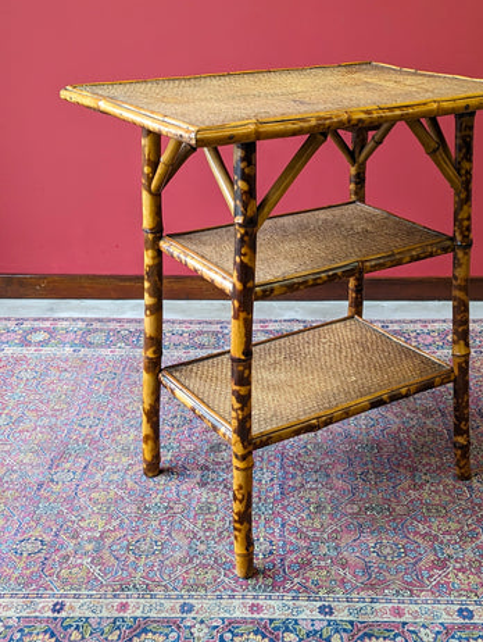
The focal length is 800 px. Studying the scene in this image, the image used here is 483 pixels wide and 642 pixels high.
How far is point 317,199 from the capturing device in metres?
3.13

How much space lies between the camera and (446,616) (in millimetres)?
1657

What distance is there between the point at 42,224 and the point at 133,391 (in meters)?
0.99

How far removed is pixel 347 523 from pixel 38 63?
2.06 m

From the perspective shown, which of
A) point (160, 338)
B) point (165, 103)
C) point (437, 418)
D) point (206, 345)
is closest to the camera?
point (165, 103)

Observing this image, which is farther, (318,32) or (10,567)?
(318,32)

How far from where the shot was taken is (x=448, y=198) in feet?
10.1

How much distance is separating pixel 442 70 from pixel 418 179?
417mm

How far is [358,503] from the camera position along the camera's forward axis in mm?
2034

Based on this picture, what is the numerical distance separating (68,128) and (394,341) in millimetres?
1601

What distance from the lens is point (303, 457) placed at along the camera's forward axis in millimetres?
2242

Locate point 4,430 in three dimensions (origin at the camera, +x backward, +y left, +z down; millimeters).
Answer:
(-2397, 686, 317)

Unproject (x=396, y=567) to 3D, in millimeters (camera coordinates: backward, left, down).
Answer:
(-1803, -353, 561)

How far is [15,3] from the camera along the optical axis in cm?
295

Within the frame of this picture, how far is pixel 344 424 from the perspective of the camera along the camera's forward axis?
2406mm

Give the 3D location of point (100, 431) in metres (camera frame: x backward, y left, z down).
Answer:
(-2.38, 0.41, 0.32)

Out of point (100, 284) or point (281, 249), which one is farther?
point (100, 284)

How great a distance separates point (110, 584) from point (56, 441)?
2.08ft

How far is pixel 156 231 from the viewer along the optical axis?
191cm

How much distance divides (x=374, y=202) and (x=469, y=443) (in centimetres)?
127

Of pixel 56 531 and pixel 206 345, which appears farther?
pixel 206 345

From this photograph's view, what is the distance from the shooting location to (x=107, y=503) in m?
2.07

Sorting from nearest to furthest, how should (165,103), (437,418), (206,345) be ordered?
(165,103) → (437,418) → (206,345)
